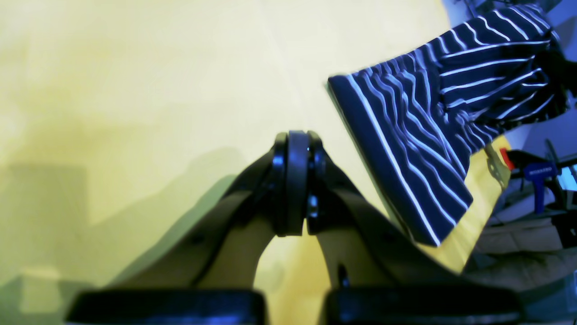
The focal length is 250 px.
estimated 3D distance, the spot at (189, 185) to the spot at (253, 177) = 5.6 centimeters.
depth of the spot at (292, 240) = 15.8 centimeters.
depth separation the spot at (71, 120) to the spot at (194, 29) = 4.7 centimeters.
camera-to-spot at (256, 139) distance = 16.1 centimeters.
estimated depth of the spot at (189, 185) = 13.0 centimeters.
range the spot at (71, 120) to the spot at (292, 240) = 13.0 centimeters.
